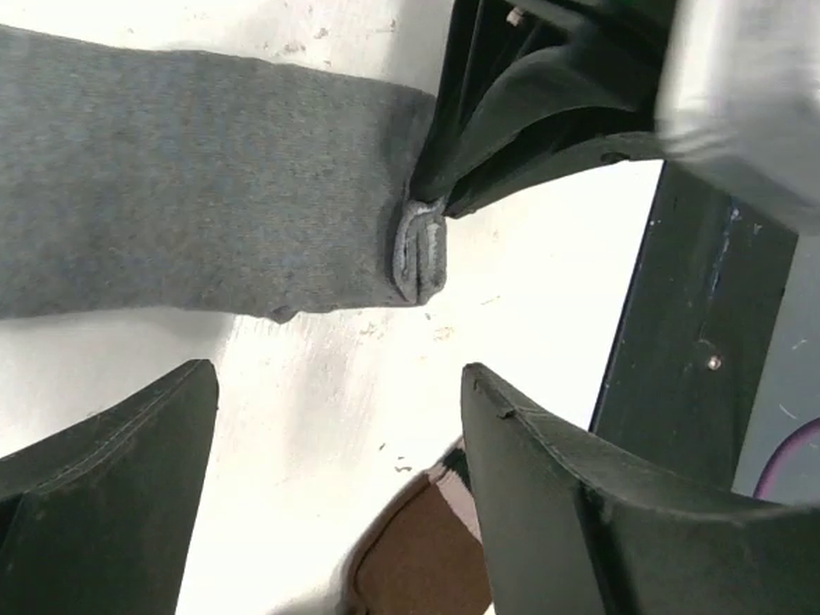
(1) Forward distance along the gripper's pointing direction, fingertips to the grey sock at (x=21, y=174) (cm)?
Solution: About 6.8 cm
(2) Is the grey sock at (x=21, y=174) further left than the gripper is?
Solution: Yes
